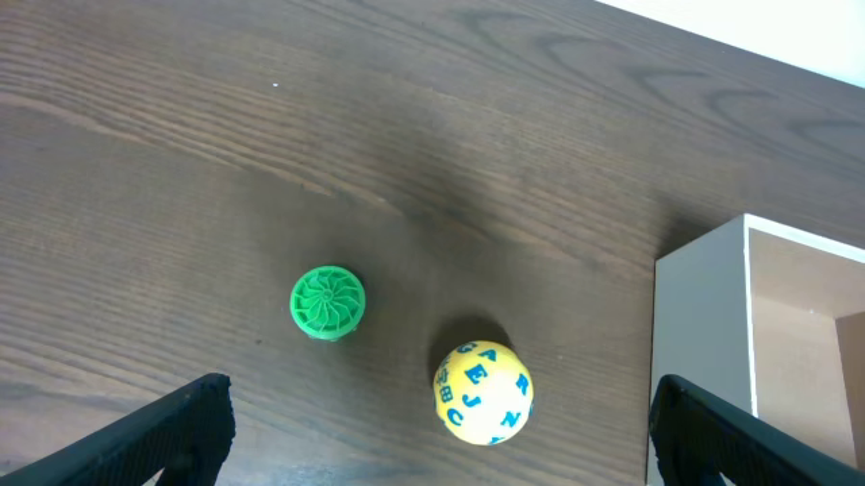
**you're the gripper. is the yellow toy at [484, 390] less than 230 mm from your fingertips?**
yes

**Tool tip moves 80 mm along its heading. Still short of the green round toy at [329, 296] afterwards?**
yes

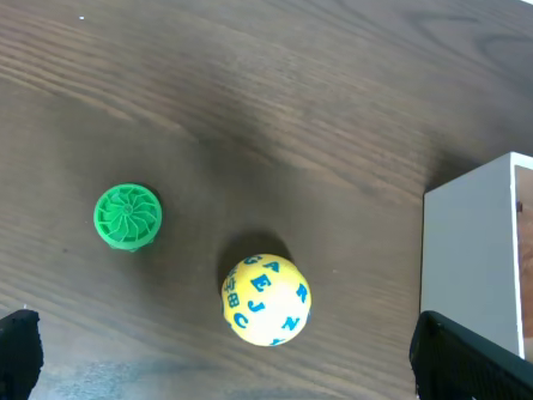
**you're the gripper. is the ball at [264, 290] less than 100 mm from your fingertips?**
no

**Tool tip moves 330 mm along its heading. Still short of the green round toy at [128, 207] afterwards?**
no

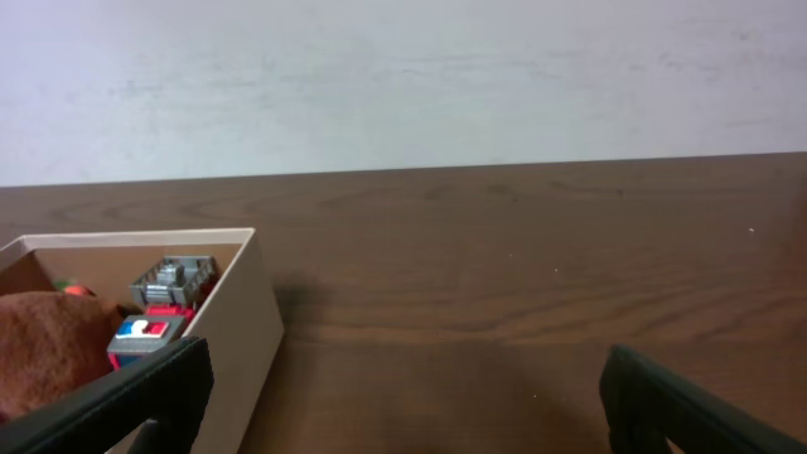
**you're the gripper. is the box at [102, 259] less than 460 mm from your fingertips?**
yes

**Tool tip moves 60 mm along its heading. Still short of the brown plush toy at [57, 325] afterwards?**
yes

